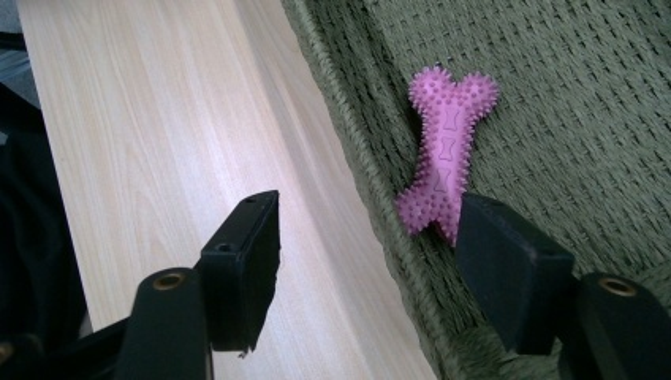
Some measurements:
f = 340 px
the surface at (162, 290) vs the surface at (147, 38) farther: surface at (147, 38)
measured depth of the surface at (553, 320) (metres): 0.072
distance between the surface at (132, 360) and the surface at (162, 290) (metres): 0.017
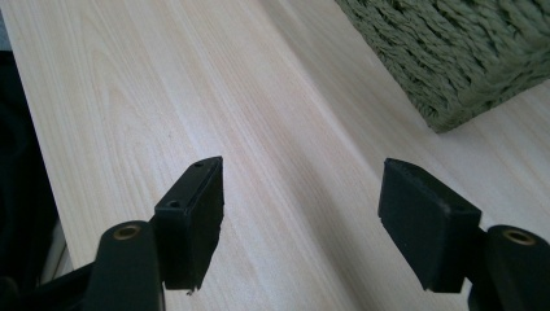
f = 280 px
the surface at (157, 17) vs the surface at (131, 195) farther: surface at (157, 17)
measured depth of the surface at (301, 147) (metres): 0.169
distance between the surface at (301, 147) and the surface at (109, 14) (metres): 0.195
